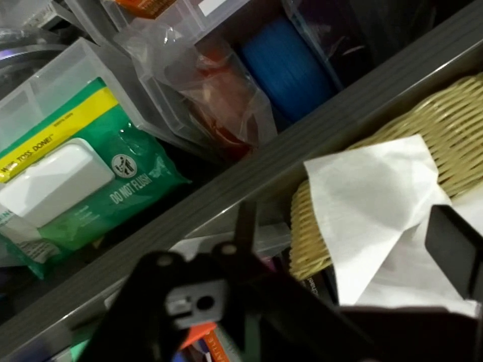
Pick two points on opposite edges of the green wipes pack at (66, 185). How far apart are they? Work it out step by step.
Physical size: about 13.6 cm
Opposite edges: (26, 133), (103, 233)
Size in pixels = sqrt((103 - 26)^2 + (233 - 133)^2) = 126 px
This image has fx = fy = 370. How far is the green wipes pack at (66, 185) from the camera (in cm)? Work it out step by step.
Depth = focal length * physical size / size in pixels = 370 * 13.6 / 126 = 39.9 cm
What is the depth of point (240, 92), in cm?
39.7
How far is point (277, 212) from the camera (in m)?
0.333
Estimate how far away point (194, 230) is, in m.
0.259
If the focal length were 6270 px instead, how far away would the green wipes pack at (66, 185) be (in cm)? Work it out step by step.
Depth = focal length * physical size / size in pixels = 6270 * 13.6 / 126 = 676.8 cm
